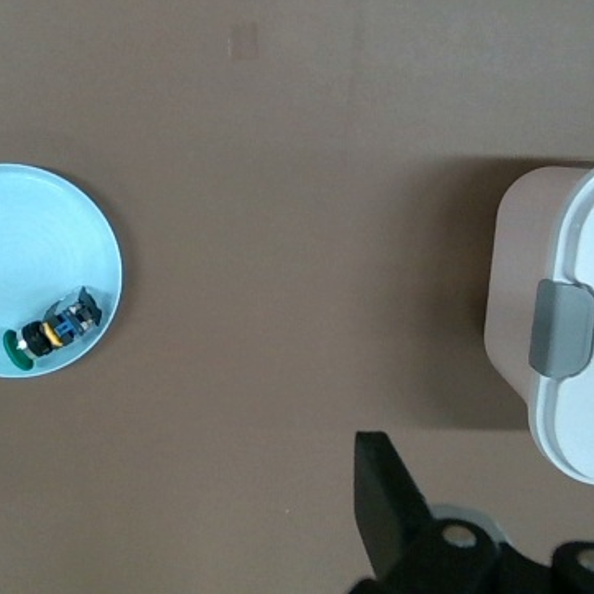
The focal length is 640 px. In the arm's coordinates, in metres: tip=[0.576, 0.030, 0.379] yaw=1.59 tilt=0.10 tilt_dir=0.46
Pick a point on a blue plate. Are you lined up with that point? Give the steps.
Blue plate: pixel (4, 237)
Where the gripper would land: (180, 200)
Gap right in the picture ≈ -0.151 m
Gap up in the picture ≈ -0.027 m
Picture right, in the arm's axes = (cos(yaw), sin(yaw)) = (cos(1.59), sin(1.59)) = (-0.019, 1.000)
Picture up, in the arm's axes = (-sin(yaw), cos(yaw)) = (-1.000, -0.019)
Move = gap right · picture right + gap up · picture up = -0.151 · (-0.019, 1.000) + (-0.027) · (-1.000, -0.019) = (0.030, -0.150) m
New position = tip + move = (0.576, 0.030) + (0.030, -0.150) = (0.606, -0.120) m
Distance to move = √(0.030² + (-0.150)²) = 0.153 m
Lined up (within 0.02 m)? 0.153 ≥ 0.02, so no
